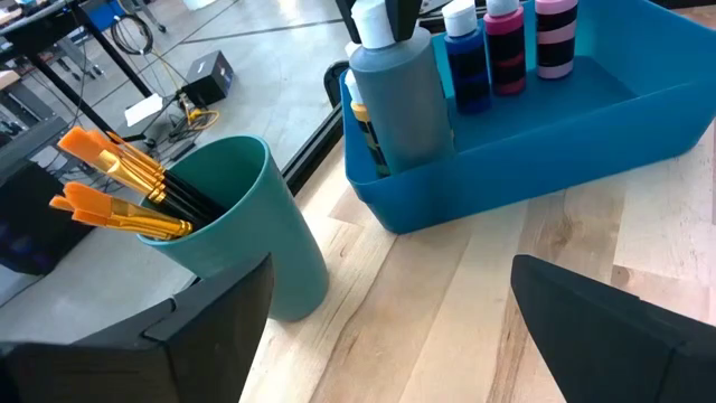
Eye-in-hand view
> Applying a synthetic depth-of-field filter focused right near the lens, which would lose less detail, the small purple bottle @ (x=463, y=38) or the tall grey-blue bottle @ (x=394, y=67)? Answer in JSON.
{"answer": "the tall grey-blue bottle"}
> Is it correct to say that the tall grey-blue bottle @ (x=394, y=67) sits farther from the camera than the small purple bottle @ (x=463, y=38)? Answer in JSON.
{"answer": "no"}
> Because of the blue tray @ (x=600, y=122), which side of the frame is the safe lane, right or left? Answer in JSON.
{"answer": "left"}
